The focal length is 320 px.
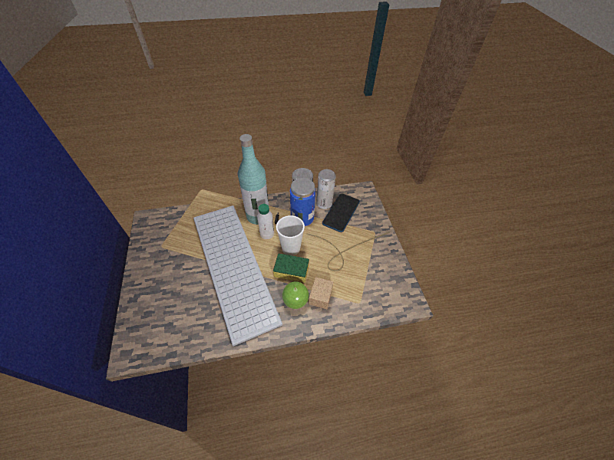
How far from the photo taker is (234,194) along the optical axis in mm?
2356

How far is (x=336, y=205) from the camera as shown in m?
1.05

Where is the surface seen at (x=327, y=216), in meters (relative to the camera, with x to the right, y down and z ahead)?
(0.065, -0.043, 1.019)

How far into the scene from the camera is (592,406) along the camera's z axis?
5.080 ft

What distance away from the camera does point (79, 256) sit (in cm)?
81.9

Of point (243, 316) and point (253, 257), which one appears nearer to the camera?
point (243, 316)

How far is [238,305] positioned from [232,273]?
0.10 meters

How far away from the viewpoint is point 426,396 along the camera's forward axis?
156.0 cm

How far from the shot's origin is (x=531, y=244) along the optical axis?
213.5 centimetres

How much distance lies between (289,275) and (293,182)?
0.27 m

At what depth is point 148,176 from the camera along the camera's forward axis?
8.037 ft

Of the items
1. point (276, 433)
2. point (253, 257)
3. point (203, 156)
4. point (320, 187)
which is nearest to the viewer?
point (253, 257)

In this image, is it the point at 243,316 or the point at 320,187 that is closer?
the point at 243,316

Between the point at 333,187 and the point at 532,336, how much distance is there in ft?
5.16

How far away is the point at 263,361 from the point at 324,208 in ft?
3.30

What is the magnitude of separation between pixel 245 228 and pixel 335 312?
1.253 feet

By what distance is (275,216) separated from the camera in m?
1.01

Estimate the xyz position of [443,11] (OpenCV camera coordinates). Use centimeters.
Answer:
(79.7, -127.5, 184.2)

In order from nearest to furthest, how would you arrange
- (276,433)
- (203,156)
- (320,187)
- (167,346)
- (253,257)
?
(167,346) → (253,257) → (320,187) → (276,433) → (203,156)

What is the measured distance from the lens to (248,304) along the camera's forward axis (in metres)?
0.82

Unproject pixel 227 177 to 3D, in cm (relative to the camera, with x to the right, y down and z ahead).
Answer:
(-61.8, -40.9, 246.3)

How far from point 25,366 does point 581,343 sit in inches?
92.81
